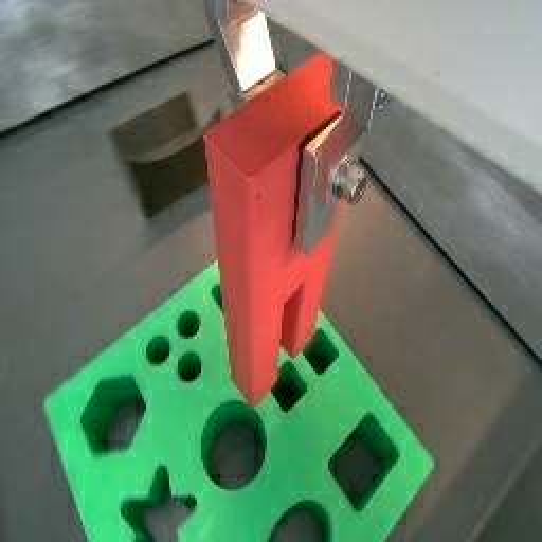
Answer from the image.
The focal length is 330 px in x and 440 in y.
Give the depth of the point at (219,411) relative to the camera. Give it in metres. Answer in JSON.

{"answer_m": 0.286}

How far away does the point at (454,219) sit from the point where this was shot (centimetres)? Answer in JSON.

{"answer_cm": 39.9}

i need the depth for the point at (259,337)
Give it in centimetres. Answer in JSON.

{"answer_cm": 17.1}

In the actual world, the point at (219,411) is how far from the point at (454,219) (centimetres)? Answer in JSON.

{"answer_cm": 32.3}

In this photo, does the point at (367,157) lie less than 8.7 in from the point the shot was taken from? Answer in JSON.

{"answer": false}

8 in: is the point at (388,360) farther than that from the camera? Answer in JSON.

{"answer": true}

